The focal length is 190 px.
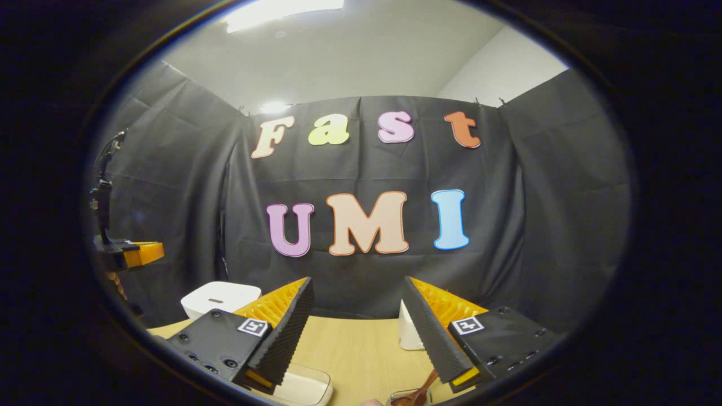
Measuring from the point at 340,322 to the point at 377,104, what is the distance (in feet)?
4.475

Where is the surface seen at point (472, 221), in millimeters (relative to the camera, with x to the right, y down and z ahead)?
(518, 76, 732)

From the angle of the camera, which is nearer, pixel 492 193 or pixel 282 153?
pixel 492 193

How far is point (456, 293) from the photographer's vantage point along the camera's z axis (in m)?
0.666

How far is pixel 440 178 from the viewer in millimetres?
818

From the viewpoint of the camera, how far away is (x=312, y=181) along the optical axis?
87.1 centimetres

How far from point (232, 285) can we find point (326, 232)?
504mm

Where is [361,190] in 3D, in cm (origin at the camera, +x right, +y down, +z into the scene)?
(-0.2, -8.9, 84.7)

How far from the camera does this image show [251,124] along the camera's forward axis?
0.892 metres

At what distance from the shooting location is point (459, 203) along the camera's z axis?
0.769m

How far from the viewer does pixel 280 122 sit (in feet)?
3.170

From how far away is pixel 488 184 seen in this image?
757 millimetres

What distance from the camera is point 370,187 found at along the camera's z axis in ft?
2.775

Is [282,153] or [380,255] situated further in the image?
[282,153]

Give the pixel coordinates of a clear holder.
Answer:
(397, 396)

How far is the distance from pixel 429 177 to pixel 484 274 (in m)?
0.604

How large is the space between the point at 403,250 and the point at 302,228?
480mm

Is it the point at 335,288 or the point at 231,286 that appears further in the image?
the point at 335,288
